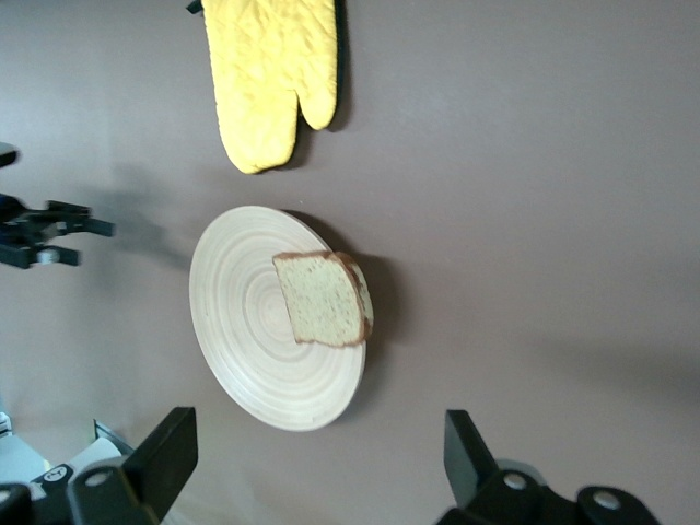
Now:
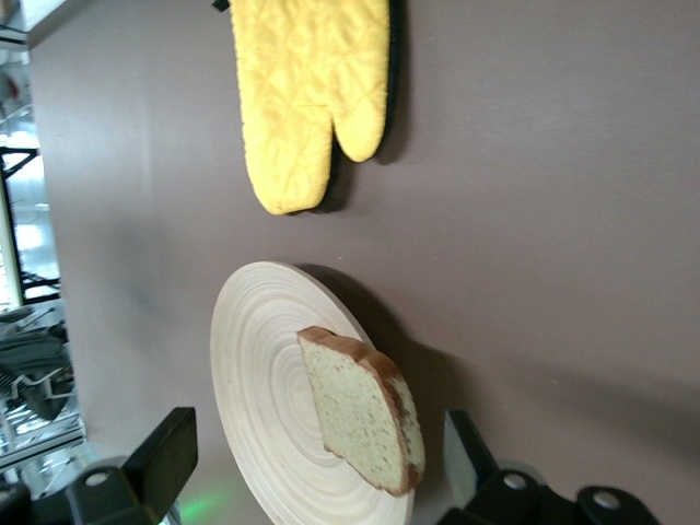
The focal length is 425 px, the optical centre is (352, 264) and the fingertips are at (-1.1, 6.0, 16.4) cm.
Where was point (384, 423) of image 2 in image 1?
[347, 294]
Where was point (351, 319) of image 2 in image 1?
[317, 236]
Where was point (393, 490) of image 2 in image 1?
[354, 341]
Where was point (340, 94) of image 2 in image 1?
[304, 82]
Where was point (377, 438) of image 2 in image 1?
[342, 308]
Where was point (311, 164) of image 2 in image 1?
[282, 132]
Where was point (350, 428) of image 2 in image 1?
[320, 312]
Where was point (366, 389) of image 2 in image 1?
[334, 275]
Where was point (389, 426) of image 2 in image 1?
[351, 294]
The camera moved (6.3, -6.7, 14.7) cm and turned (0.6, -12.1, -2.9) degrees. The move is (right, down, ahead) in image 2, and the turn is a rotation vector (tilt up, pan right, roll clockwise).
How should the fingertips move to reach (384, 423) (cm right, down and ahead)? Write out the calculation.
In image 1: (347, 294)
Lens distortion: small
Without the rotation = (347, 294) rotated by (-0.6, 12.1, 2.9) degrees = (436, 301)
Parallax in y = 301 - 423 = -122 px
Pixels from centre = 301 - 264 = 37 px
Depth = (focal length * move down - pixels from centre * move ahead) / parallax = (425 * (-6.7) - 37 * 14.7) / (-122) = (-2847.5 - 543.9) / (-122) = -3391.4 / (-122) = 27.8 cm
Right of the camera = (x - centre x) * depth / focal length = (384 - 352) * 27.8 / 425 = 2.1 cm
Down from the camera = (y - centre y) * depth / focal length = (423 - 264) * 27.8 / 425 = 10.4 cm
From the fingertips = (right, down, depth) - fingertips = (2.1, 10.4, 27.8) - (-1.1, 6.0, 16.4) = (3.2, 4.4, 11.4) cm
If I closed now, would that point be between the fingertips? no
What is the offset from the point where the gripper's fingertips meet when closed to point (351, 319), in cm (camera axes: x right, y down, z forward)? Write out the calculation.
In image 1: (317, 236)
Lens distortion: small
Without the rotation = (317, 236) rotated by (-0.6, 12.1, 2.9) degrees = (408, 241)
Parallax in y = 241 - 319 = -78 px
Pixels from centre = 241 - 264 = -23 px
Depth = (focal length * move down - pixels from centre * move ahead) / parallax = (425 * (-6.7) - (-23) * 14.7) / (-78) = (-2847.5 - (-338.1)) / (-78) = -2509.4 / (-78) = 32.2 cm
Right of the camera = (x - centre x) * depth / focal length = (351 - 352) * 32.2 / 425 = -0.1 cm
Down from the camera = (y - centre y) * depth / focal length = (319 - 264) * 32.2 / 425 = 4.2 cm
From the fingertips = (right, down, depth) - fingertips = (-0.1, 4.2, 32.2) - (-1.1, 6.0, 16.4) = (1.0, -1.8, 15.8) cm
If I closed now, would that point be between the fingertips? no
